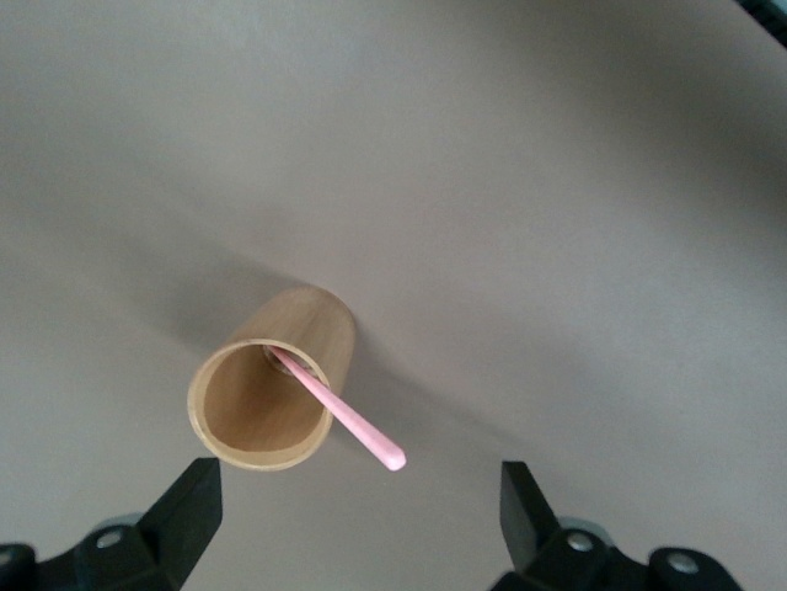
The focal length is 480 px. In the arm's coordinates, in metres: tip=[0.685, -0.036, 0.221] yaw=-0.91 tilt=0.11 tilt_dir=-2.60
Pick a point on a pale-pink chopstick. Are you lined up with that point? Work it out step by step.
Pale-pink chopstick: pixel (378, 443)
Going straight down, the gripper lands at: (369, 433)
Gap right in the picture: about 0.003 m
Gap up in the picture: about -0.002 m
Picture right, in the arm's axes = (cos(yaw), sin(yaw)) = (cos(-0.91), sin(-0.91)) = (0.614, -0.790)
Picture up, in the arm's axes = (-sin(yaw), cos(yaw)) = (0.790, 0.614)
Move = gap right * picture right + gap up * picture up = 0.003 * (0.614, -0.790) + (-0.002) * (0.790, 0.614) = (0.000, -0.004) m
New position = tip + move = (0.685, -0.036) + (0.000, -0.004) = (0.685, -0.040) m
Distance to move = sqrt(0.000^2 + (-0.004)^2) = 0.004 m
Lined up (within 0.02 m)? 0.004 < 0.02, so yes
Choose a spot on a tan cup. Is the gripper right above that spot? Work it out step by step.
Tan cup: pixel (252, 413)
Going straight down, the gripper lands at: (369, 433)
Gap right in the picture: about -0.085 m
Gap up in the picture: about -0.048 m, ignoring height (the point only appears above the landing spot because of the viewpoint)
Picture right, in the arm's axes = (cos(yaw), sin(yaw)) = (cos(-0.91), sin(-0.91)) = (0.614, -0.790)
Picture up, in the arm's axes = (-sin(yaw), cos(yaw)) = (0.790, 0.614)
Move = gap right * picture right + gap up * picture up = -0.085 * (0.614, -0.790) + (-0.048) * (0.790, 0.614) = (-0.090, 0.038) m
New position = tip + move = (0.685, -0.036) + (-0.090, 0.038) = (0.595, 0.002) m
Distance to move = sqrt((-0.090)^2 + 0.038^2) = 0.098 m
Lined up (within 0.02 m)? 0.098 >= 0.02, so no
